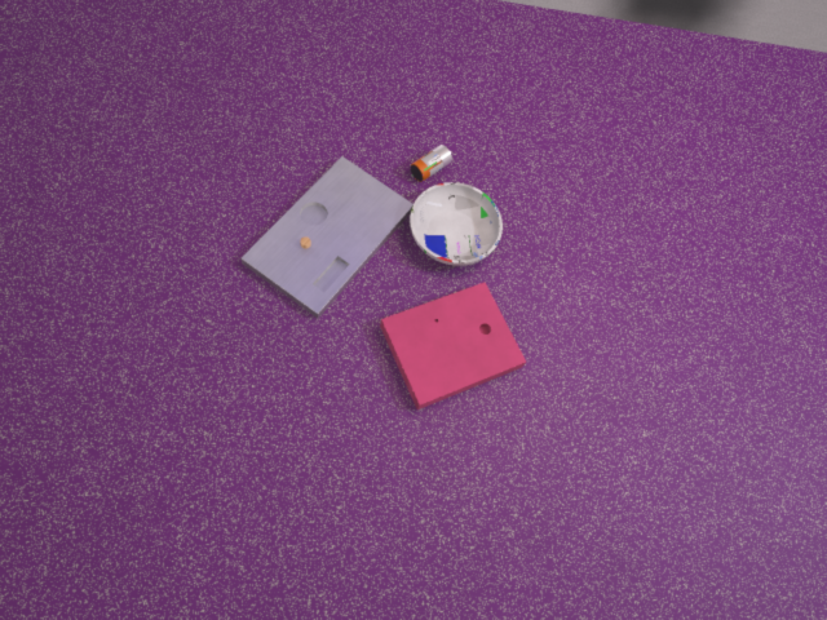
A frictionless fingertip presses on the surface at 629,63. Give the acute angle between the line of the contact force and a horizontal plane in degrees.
90

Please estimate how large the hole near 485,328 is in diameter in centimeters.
1.4

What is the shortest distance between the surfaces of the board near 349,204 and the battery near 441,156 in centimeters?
3.8

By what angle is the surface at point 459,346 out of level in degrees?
0

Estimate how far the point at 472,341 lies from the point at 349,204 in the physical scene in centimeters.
22.6

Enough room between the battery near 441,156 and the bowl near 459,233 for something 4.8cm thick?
no

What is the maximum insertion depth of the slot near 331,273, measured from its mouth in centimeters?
0.8

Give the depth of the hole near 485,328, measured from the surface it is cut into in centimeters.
0.8

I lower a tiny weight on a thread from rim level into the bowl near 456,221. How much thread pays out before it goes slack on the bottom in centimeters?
2.5

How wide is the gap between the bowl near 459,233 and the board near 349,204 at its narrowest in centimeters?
0.7

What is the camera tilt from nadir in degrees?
24

